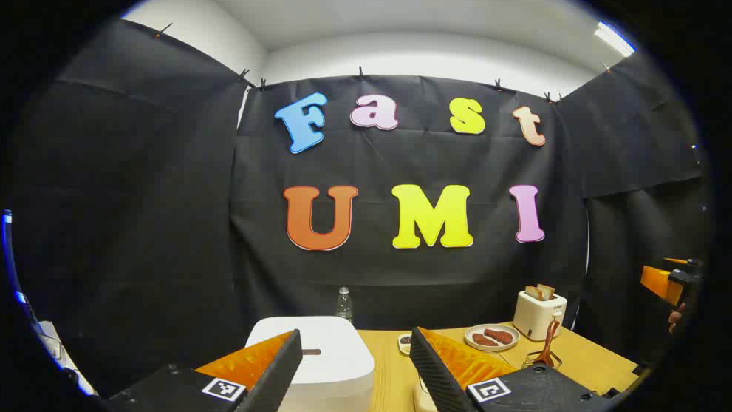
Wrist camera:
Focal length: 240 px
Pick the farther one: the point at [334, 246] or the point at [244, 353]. the point at [334, 246]
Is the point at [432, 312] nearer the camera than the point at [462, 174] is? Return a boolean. true
